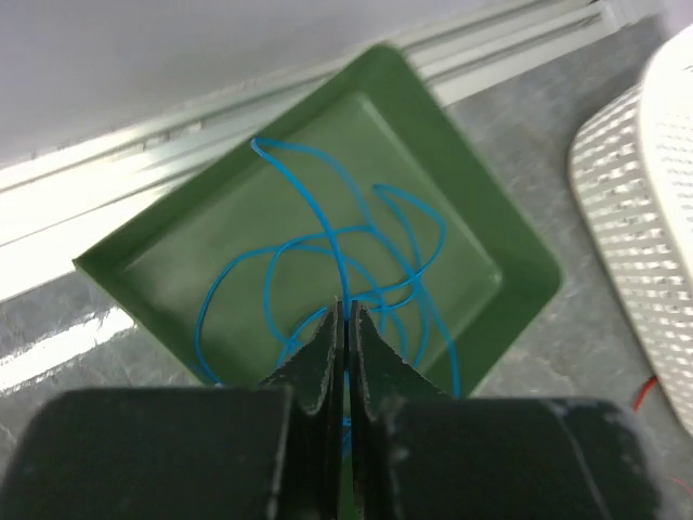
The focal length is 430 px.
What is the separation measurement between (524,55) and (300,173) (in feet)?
0.73

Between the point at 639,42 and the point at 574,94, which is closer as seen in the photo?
the point at 574,94

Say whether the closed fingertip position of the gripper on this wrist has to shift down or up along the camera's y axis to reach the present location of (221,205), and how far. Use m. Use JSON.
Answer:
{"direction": "up", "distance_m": 0.052}

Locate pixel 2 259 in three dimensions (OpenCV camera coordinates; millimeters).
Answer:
(-187, -1, 224)

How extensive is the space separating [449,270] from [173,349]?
0.19 metres

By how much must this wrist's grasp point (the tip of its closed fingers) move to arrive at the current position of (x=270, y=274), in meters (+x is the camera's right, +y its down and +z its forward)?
(-0.049, -0.011, 0.112)

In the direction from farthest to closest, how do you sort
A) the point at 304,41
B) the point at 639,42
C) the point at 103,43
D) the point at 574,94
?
the point at 639,42, the point at 574,94, the point at 304,41, the point at 103,43

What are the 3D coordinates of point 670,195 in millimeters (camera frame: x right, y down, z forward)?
(194, -40, 255)

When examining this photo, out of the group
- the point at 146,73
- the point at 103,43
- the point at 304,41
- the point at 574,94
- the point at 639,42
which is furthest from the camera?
the point at 639,42

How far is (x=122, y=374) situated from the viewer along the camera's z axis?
234 millimetres

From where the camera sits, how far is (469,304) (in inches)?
11.93

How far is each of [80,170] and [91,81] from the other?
56mm

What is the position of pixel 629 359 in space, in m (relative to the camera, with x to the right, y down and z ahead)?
(0.230, 0.081, 0.348)

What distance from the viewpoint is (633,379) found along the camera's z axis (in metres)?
0.35

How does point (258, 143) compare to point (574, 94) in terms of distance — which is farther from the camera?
point (574, 94)

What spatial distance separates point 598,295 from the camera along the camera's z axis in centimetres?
34.3

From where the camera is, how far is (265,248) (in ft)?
0.86

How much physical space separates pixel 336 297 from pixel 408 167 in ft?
0.34

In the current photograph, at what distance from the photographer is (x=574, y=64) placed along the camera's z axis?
1.165ft

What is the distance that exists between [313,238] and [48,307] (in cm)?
15.1

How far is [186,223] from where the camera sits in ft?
0.81

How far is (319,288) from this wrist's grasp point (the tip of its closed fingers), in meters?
0.12

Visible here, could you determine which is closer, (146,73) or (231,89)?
(146,73)

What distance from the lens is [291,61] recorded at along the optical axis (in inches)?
11.97

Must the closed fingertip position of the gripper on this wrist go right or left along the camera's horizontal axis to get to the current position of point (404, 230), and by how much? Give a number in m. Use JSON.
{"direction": "right", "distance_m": 0.037}

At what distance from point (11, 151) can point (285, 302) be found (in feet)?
0.57

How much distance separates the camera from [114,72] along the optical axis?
0.22m
